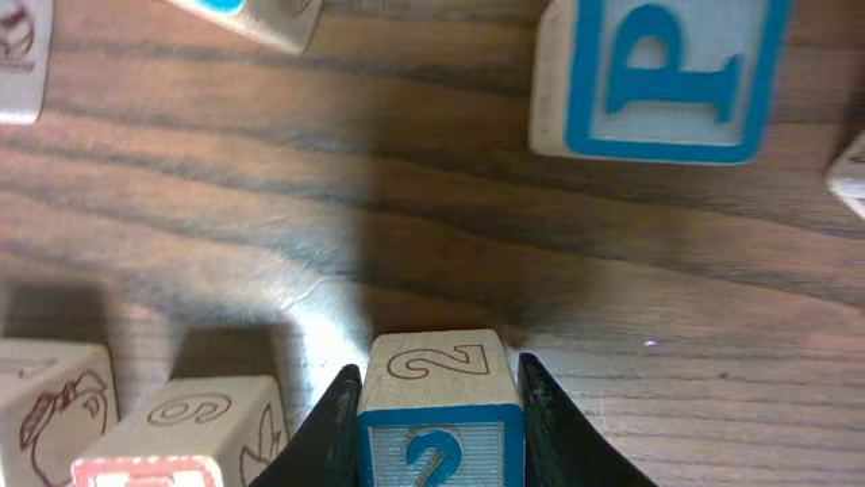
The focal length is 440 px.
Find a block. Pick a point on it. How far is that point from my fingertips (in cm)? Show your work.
Where the fingertips would meet: pixel (427, 402), depth ≈ 9.5 cm
Block: pixel (439, 410), depth ≈ 7.6 cm
Ahead = object depth − fingertip depth = 7.6 − 9.5 = -1.9 cm
Right of the fingertips ≈ 0.2 cm
Down from the fingertips ≈ -0.6 cm
Distance = √(ahead² + right² + down²) = √((-1.9)² + 0.2² + (-0.6)²) = 2.0 cm
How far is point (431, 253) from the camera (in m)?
0.102
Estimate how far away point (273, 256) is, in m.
0.104
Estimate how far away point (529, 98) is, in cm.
9.4
